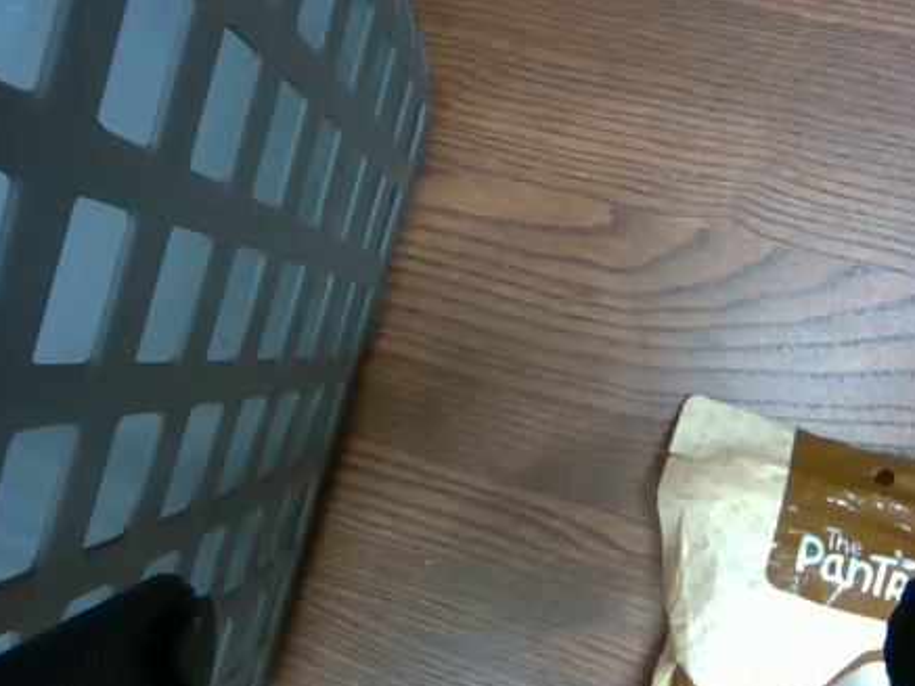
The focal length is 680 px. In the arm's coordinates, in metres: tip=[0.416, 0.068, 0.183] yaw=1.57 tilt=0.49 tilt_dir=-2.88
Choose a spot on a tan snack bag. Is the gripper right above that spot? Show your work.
Tan snack bag: pixel (807, 521)
Going straight down, the gripper lands at: (589, 467)
Gap right in the picture ≈ 0.079 m
Gap up in the picture ≈ -0.014 m
Picture right, in the arm's axes = (cos(yaw), sin(yaw)) = (cos(1.57), sin(1.57)) = (0.001, 1.000)
Picture up, in the arm's axes = (-sin(yaw), cos(yaw)) = (-1.000, 0.001)
Move = gap right * picture right + gap up * picture up = 0.079 * (0.001, 1.000) + (-0.014) * (-1.000, 0.001) = (0.014, 0.079) m
Goal = tip + move = (0.416, 0.068) + (0.014, 0.079) = (0.430, 0.147) m
Distance to move = sqrt(0.014^2 + 0.079^2) = 0.080 m
Lined up (within 0.02 m)? 0.080 >= 0.02, so no
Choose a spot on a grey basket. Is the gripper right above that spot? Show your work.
Grey basket: pixel (137, 162)
Going straight down, the gripper lands at: (589, 467)
Gap right in the picture ≈ -0.066 m
Gap up in the picture ≈ 0.069 m
Picture right, in the arm's axes = (cos(yaw), sin(yaw)) = (cos(1.57), sin(1.57)) = (0.001, 1.000)
Picture up, in the arm's axes = (-sin(yaw), cos(yaw)) = (-1.000, 0.001)
Move = gap right * picture right + gap up * picture up = -0.066 * (0.001, 1.000) + 0.069 * (-1.000, 0.001) = (-0.069, -0.066) m
Goal = tip + move = (0.416, 0.068) + (-0.069, -0.066) = (0.347, 0.002) m
Distance to move = sqrt((-0.069)^2 + (-0.066)^2) = 0.095 m
Lined up (within 0.02 m)? 0.095 >= 0.02, so no
